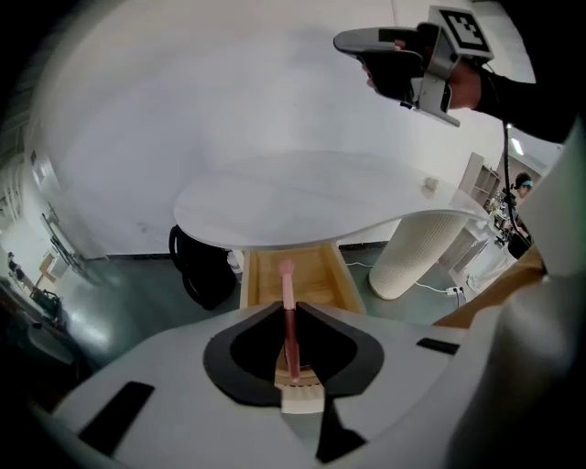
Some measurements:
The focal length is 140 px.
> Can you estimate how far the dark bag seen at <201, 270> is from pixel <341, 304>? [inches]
About 31.8 in.
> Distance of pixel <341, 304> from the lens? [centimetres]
About 27.3 cm.
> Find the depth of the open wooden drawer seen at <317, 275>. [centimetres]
About 37.0 cm.
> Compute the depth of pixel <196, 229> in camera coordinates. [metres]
About 0.185 m.
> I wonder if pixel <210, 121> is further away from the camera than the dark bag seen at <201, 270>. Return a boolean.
False
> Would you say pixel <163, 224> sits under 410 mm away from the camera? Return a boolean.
False
